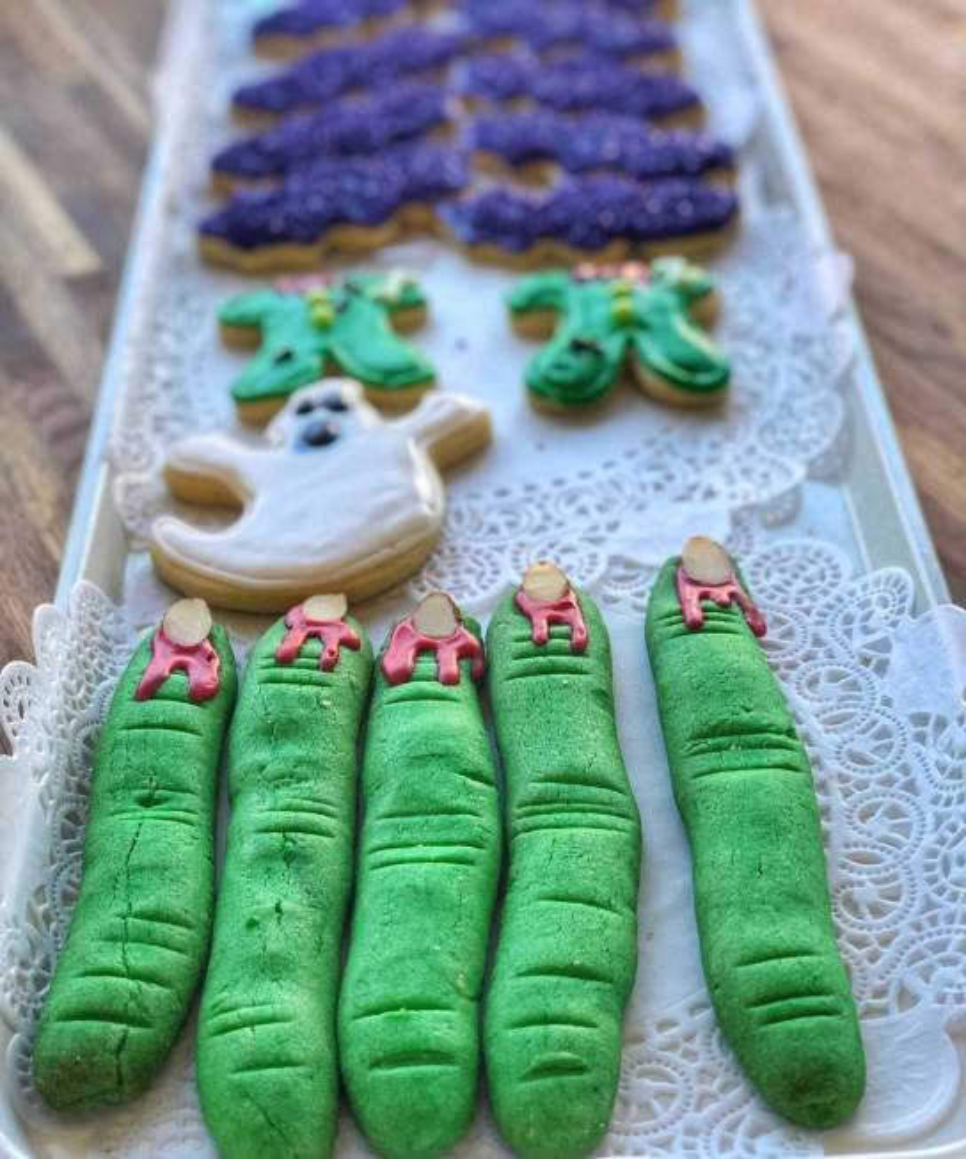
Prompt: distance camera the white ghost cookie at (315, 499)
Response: 553 millimeters, roughly.

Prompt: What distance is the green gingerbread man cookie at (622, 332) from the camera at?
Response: Around 606 millimeters.

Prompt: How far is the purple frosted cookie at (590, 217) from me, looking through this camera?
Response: Its depth is about 652 millimeters.

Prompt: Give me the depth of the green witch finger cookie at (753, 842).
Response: It's roughly 472 millimeters from the lens.

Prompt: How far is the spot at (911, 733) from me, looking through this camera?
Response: About 501 millimeters.

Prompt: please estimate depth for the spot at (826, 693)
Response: Roughly 514 millimeters.

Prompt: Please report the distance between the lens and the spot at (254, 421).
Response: Roughly 600 millimeters.

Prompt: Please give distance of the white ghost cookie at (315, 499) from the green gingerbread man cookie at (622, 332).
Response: Close to 109 millimeters.

